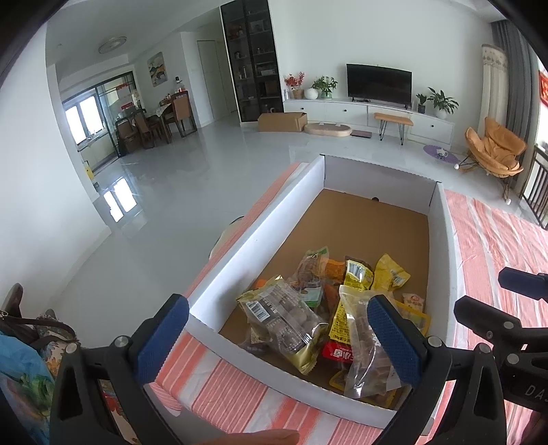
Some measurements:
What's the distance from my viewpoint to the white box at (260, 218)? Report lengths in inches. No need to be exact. 14 in from the camera.
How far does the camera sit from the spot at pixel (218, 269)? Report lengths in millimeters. It's about 292 mm away.
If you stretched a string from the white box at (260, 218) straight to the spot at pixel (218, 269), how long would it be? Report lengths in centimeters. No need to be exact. Estimated: 12 cm.
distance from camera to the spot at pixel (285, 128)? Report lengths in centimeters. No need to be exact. I'd say 259 cm.
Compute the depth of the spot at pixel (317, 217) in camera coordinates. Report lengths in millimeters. Its depth is about 464 mm.
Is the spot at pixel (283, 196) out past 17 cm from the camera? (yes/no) Yes
